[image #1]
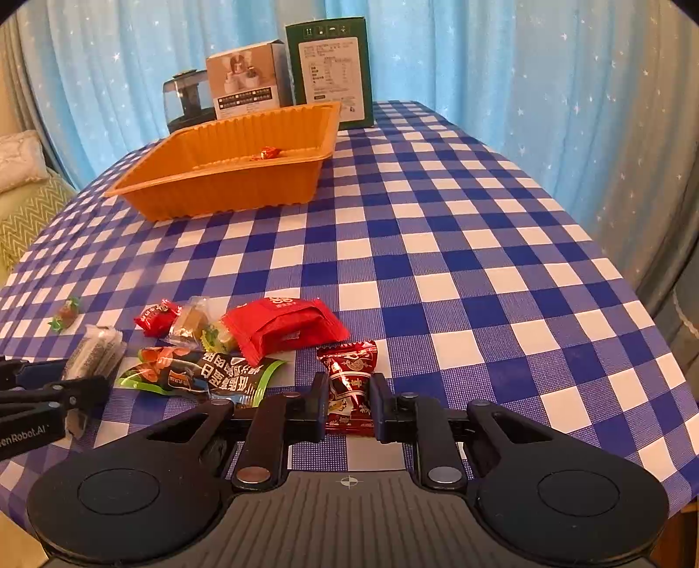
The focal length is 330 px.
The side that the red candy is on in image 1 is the left.
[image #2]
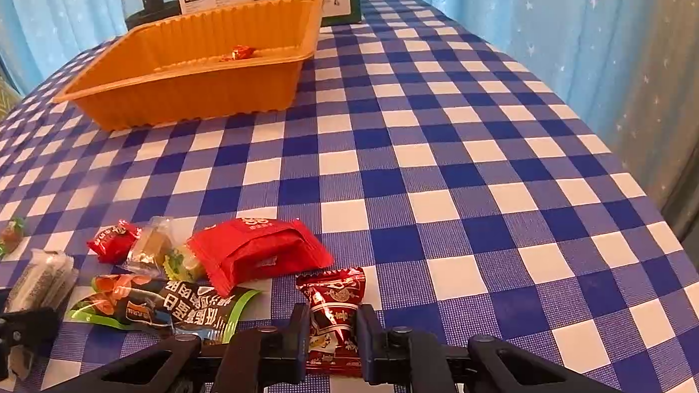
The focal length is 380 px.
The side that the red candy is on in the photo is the left.
